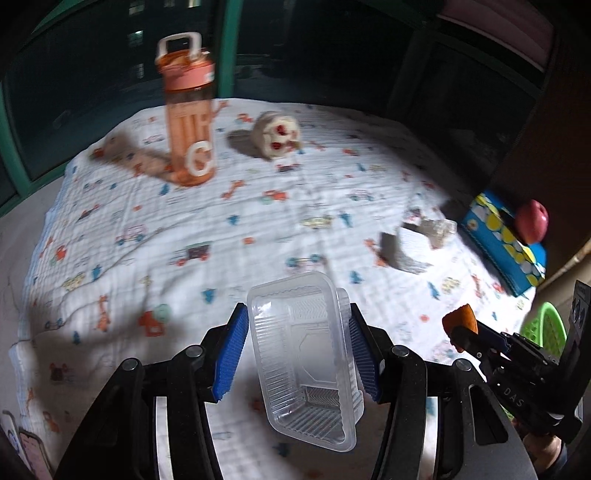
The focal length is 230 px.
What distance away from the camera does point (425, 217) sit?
1.253ft

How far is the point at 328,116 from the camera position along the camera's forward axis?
56.4 cm

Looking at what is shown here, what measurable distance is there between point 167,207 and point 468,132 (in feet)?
2.733

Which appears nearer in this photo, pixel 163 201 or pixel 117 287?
pixel 117 287

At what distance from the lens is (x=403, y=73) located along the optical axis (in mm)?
550

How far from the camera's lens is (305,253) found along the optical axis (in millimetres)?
289

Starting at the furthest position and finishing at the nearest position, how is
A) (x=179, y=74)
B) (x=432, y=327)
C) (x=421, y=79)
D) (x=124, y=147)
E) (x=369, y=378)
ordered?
(x=421, y=79) → (x=124, y=147) → (x=432, y=327) → (x=179, y=74) → (x=369, y=378)

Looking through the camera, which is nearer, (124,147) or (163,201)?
(163,201)

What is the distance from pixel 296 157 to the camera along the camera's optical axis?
418 millimetres

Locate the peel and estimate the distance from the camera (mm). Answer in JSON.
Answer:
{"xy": [460, 319], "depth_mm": 164}

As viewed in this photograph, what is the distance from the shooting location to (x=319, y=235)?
31.0 cm

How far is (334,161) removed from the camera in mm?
435

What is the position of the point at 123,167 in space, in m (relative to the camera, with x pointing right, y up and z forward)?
(-0.341, 0.167, 0.337)

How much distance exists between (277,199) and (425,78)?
2.492 ft

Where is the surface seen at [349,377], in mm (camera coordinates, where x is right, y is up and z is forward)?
(23, -52, 81)

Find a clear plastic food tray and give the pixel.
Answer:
(305, 355)

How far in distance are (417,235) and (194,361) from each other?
33.5 centimetres

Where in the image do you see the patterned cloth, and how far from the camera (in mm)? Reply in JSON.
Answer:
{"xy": [259, 229], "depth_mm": 300}

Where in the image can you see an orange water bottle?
(188, 122)

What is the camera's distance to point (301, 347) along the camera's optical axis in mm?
121

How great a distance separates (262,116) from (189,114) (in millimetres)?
164
